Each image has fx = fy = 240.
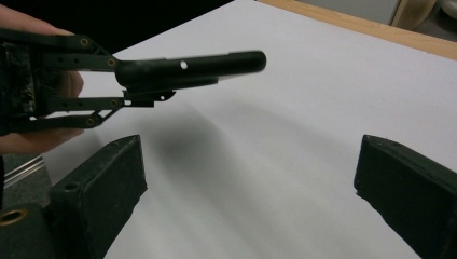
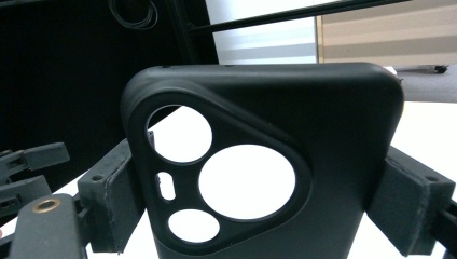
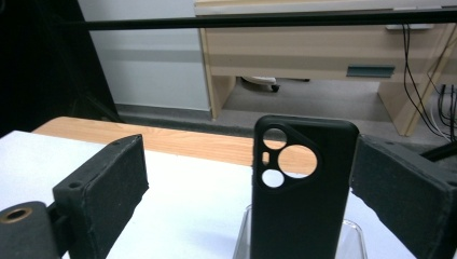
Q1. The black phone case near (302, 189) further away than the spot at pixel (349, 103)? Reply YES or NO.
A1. NO

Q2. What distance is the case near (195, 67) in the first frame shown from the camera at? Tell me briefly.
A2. Close to 17.9 cm.

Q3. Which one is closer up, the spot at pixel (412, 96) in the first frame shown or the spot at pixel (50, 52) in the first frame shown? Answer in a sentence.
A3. The spot at pixel (50, 52) in the first frame shown is closer.

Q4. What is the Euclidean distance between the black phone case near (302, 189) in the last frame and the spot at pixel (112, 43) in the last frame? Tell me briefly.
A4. approx 169.0 cm

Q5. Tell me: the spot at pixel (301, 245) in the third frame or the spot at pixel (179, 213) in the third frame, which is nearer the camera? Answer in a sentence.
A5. The closer one is the spot at pixel (301, 245) in the third frame.

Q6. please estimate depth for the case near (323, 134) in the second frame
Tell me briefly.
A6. Depth: 6.9 cm.

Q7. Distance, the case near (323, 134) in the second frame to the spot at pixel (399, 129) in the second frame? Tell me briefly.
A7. Looks like 35.1 cm.

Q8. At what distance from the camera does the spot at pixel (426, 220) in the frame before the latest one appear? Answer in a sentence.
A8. I'd estimate 6.5 cm.

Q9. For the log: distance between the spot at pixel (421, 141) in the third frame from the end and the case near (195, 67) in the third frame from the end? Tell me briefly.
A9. 24.8 cm

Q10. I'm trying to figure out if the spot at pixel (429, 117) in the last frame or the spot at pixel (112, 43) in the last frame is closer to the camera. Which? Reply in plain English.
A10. Should be the spot at pixel (429, 117) in the last frame.

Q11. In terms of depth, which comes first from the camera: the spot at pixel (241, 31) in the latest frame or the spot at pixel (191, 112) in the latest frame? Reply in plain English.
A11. Going with the spot at pixel (241, 31) in the latest frame.

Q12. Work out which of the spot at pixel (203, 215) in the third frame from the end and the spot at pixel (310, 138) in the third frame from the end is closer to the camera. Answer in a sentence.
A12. It looks like the spot at pixel (203, 215) in the third frame from the end is nearer.

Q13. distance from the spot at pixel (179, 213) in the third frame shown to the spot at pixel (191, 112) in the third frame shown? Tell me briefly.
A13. Somewhere around 138.9 cm.

